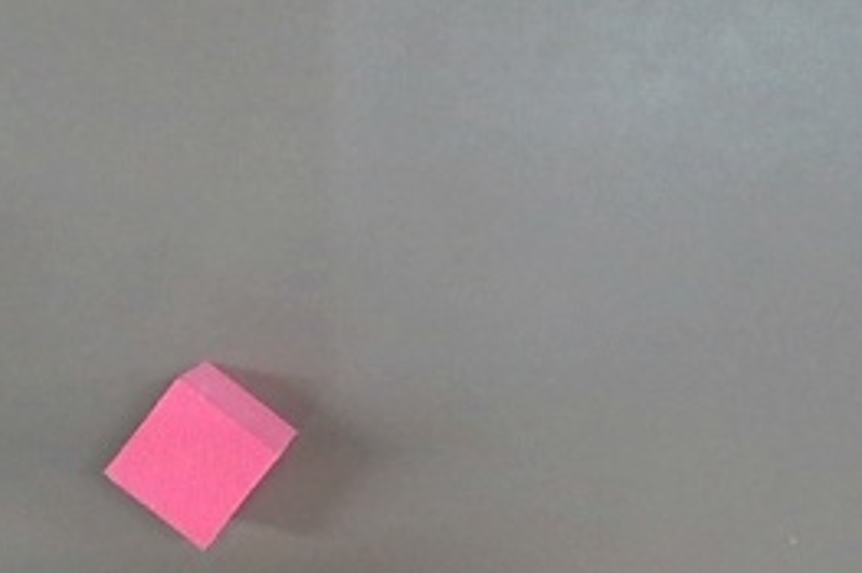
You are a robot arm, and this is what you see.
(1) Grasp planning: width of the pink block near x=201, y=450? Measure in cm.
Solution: Something like 5.8 centimeters.
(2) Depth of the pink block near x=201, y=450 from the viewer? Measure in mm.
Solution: I'd estimate 596 millimeters.
